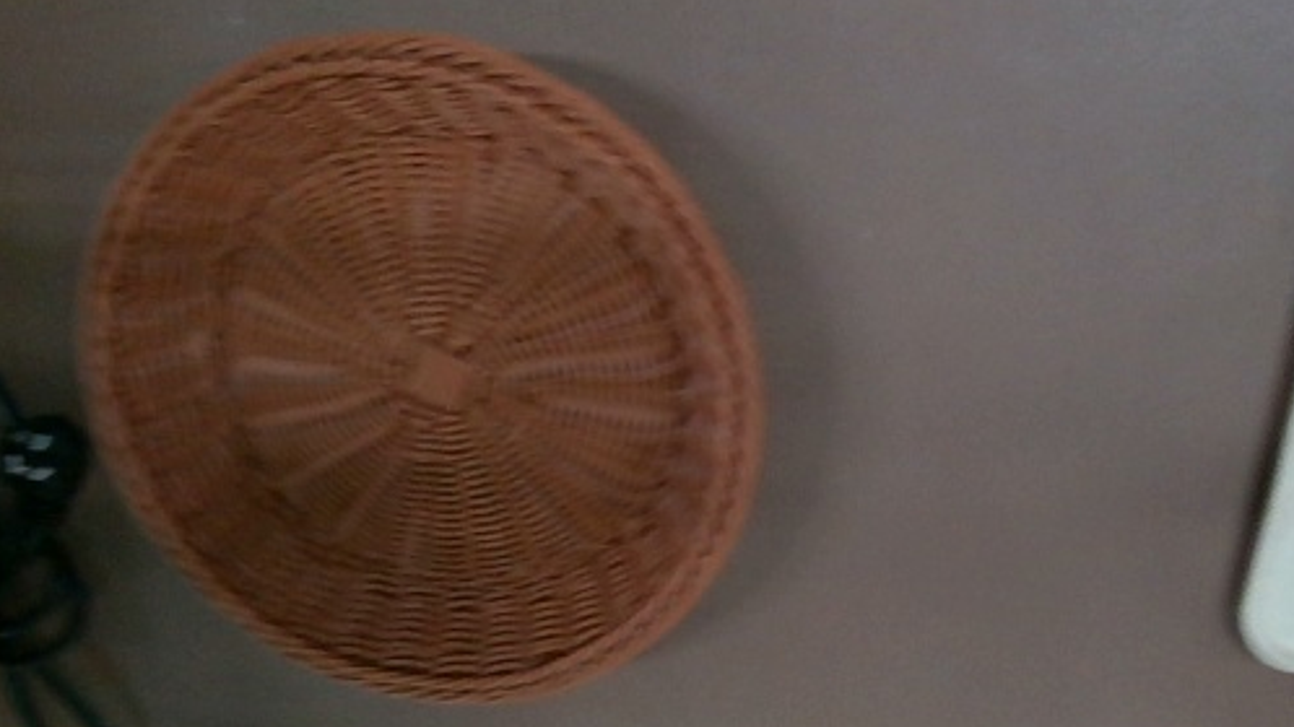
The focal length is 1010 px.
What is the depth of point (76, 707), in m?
0.546
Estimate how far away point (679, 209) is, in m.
0.384
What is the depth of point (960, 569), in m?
0.487
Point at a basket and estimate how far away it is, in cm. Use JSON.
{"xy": [422, 367], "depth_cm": 46.0}
